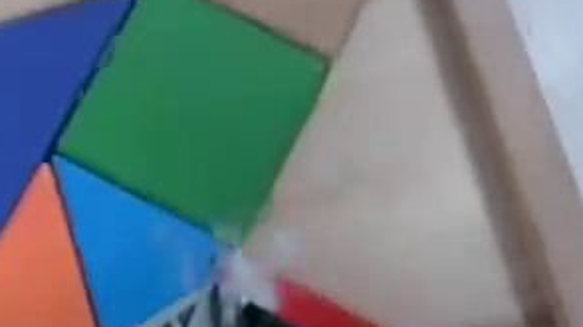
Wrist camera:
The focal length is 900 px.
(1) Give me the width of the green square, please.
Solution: 3.1 centimeters
